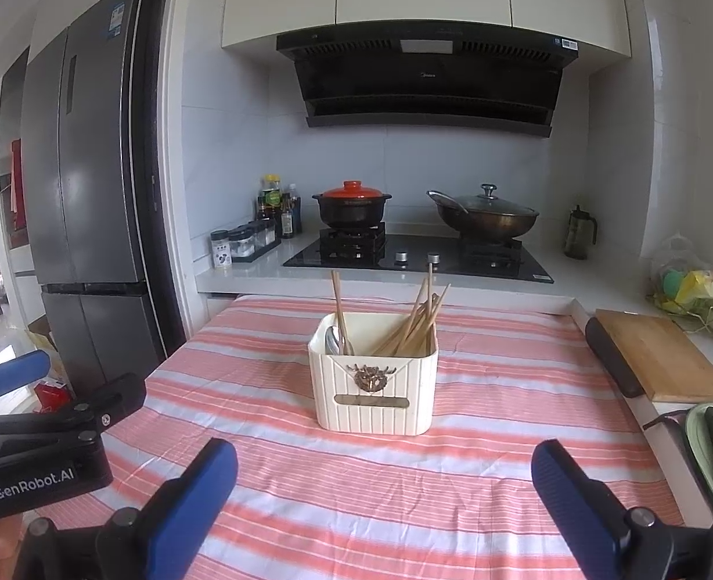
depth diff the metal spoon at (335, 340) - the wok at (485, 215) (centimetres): -39.6
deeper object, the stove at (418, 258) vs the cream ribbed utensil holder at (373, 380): stove
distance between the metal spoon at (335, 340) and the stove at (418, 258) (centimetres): 58.0
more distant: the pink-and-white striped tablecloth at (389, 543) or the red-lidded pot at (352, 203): red-lidded pot
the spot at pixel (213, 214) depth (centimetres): 105.8
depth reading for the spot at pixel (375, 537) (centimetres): 30.6
